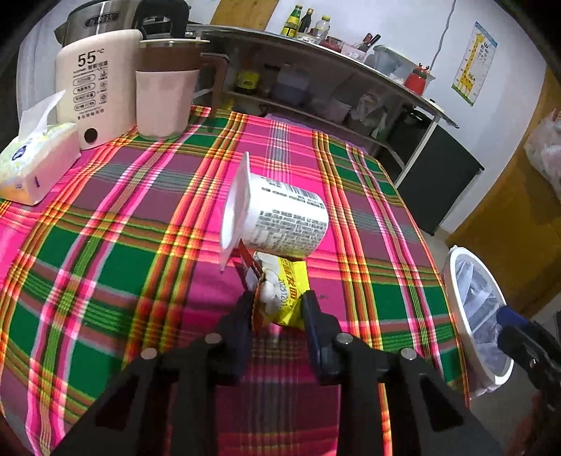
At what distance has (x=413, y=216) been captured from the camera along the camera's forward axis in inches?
49.59

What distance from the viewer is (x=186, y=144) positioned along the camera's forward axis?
231 millimetres

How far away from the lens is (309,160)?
0.919 feet

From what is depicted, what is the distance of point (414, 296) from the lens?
175 mm

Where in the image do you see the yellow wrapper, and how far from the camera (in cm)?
[286,295], 11.2 cm

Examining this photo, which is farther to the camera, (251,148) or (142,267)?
(251,148)

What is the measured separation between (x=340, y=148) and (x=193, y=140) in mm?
242

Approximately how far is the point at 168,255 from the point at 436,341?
0.24m

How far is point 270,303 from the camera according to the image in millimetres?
107

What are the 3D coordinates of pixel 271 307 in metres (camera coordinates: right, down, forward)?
(-0.003, 0.034, 0.107)

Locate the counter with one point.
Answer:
(269, 40)

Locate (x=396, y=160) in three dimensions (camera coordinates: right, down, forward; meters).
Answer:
(0.586, -0.394, 0.891)

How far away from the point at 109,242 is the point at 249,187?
11.3 cm

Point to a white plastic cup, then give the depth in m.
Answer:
[281, 221], 0.124 m

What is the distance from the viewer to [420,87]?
1.751ft

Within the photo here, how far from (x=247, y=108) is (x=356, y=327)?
119.0cm

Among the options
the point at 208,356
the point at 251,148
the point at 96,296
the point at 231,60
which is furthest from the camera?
the point at 231,60

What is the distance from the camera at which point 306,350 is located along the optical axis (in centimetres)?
12.1

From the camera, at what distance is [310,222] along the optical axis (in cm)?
13.2

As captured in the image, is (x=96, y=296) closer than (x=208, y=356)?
No
